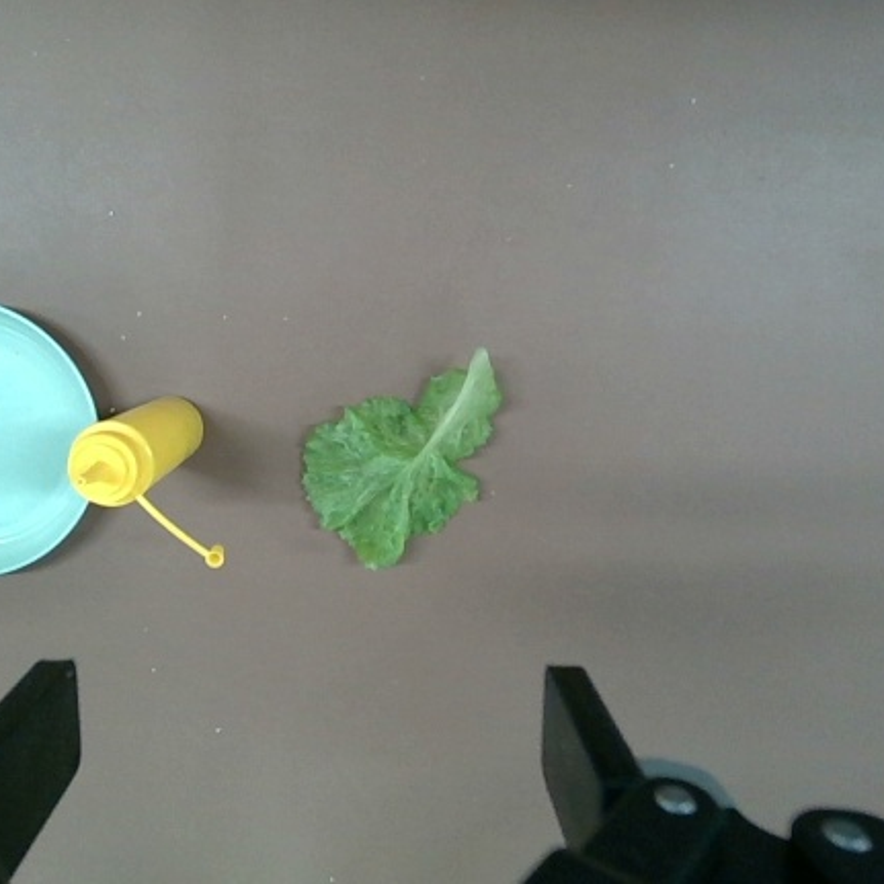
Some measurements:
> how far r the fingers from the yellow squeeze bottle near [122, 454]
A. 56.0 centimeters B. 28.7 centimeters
B. 28.7 centimeters
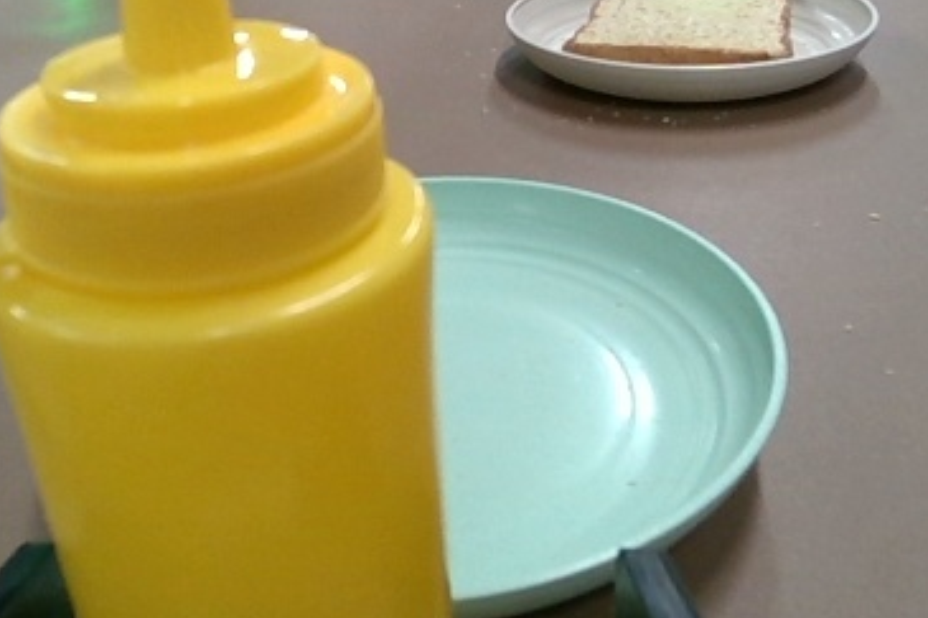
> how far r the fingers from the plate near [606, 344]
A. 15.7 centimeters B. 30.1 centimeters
A. 15.7 centimeters
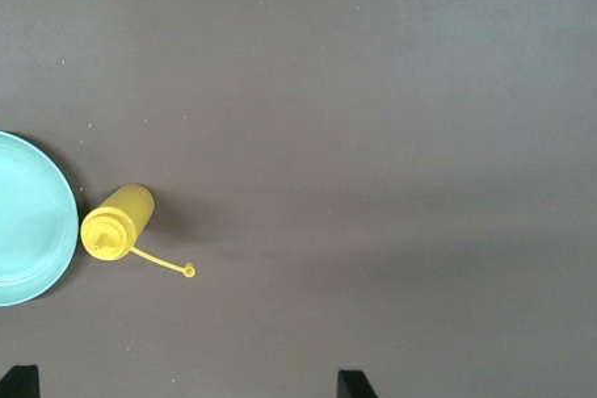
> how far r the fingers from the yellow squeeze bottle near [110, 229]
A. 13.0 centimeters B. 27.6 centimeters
B. 27.6 centimeters
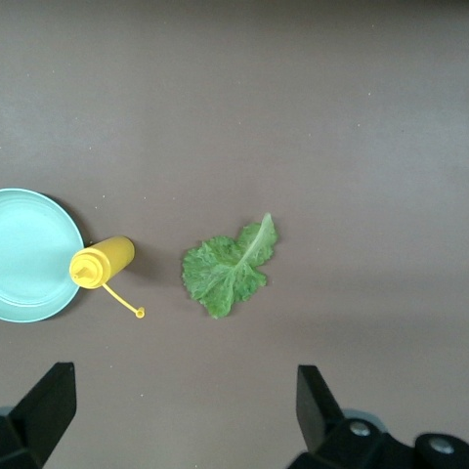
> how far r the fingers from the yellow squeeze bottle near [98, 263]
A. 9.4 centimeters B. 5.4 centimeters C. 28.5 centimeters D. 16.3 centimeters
C. 28.5 centimeters
